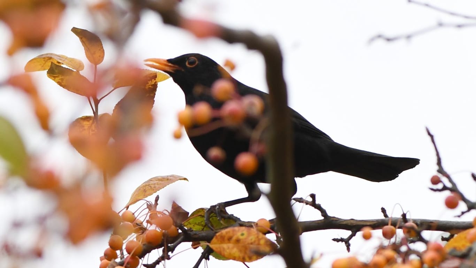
Input: depth from camera for pixel 137,7
I need it in cm.
Output: 54.3
Input: distance from camera to the berry cluster at pixel 228,119 (cm)?
Output: 60.3
Input: Check which of pixel 21,22 and the yellow leaf at pixel 242,244 is farther from the camera.
Output: yellow leaf at pixel 242,244
Input: So how far is the yellow leaf at pixel 242,244 from the berry cluster at pixel 228,119 (cm)?
Output: 15.2
Input: Depth reading at pixel 281,127 (cm)?
Output: 58.3
Input: How far from the camera would you say pixel 123,32 is (cm)?
Output: 55.3
